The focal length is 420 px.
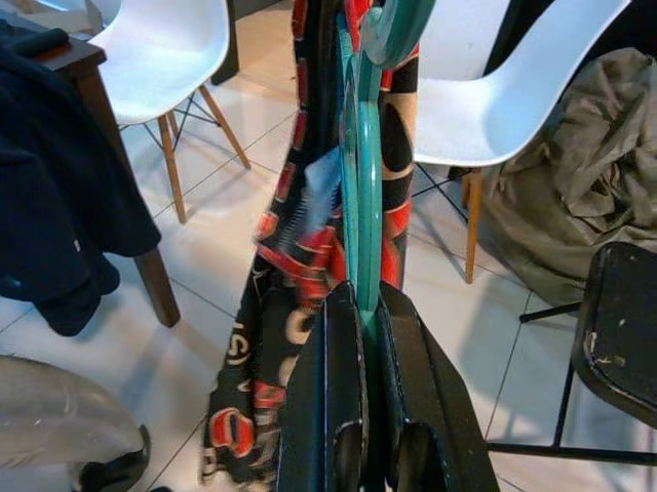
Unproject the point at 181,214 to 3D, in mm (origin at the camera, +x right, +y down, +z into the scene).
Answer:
(-431, -72, 1229)

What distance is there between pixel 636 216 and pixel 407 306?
1068 mm

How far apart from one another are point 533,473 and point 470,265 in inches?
19.33

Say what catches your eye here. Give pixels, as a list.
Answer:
- garment (298, 236)
- hanger (360, 205)

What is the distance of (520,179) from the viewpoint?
109.7 centimetres

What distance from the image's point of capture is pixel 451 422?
6.6 centimetres

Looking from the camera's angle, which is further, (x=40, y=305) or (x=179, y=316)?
(x=179, y=316)

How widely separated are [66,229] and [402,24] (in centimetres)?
57.3

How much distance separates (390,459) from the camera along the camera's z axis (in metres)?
0.067

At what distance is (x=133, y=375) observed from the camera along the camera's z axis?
91.5 centimetres

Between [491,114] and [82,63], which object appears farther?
[491,114]

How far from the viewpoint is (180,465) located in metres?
0.813

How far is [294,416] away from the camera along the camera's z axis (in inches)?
2.70

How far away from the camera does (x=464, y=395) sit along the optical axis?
7.3 centimetres

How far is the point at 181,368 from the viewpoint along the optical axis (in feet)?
3.091

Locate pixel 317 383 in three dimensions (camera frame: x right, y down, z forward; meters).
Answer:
(-0.002, 0.025, 0.071)

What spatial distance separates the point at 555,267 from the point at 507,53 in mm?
574

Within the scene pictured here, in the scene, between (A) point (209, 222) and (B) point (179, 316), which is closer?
(B) point (179, 316)
